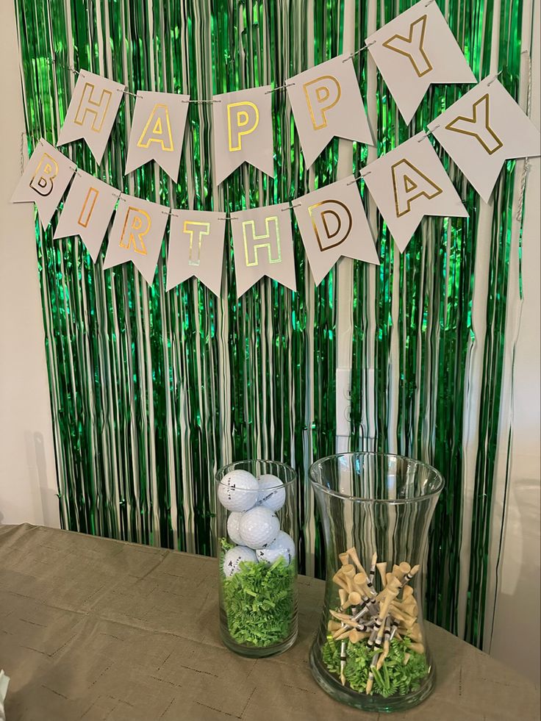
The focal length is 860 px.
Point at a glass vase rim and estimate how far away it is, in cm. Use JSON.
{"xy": [375, 499], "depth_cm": 84.8}
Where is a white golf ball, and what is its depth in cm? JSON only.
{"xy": [259, 527], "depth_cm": 88.5}
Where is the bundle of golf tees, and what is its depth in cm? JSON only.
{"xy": [375, 609], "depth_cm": 82.4}
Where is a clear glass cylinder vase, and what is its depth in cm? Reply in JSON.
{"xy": [373, 578], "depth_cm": 84.1}
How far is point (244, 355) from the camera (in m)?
1.07
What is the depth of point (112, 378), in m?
1.17
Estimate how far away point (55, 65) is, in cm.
112.1
